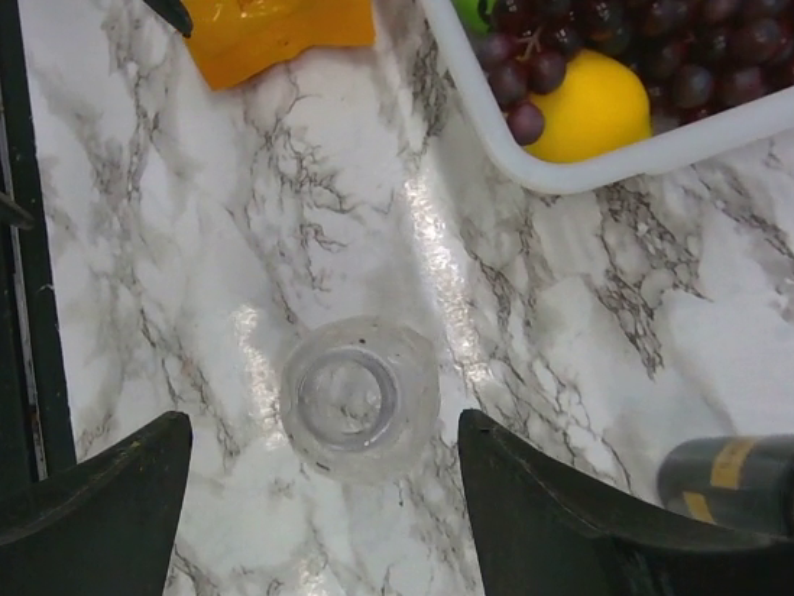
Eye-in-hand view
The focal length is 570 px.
Determine whether the gripper fingers lie to the left or right of the white fruit basket near (x=670, y=151) in image coordinates.
left

Give the horizontal direction the bottle near (x=741, y=483) has to move in to be centred in the image.
left

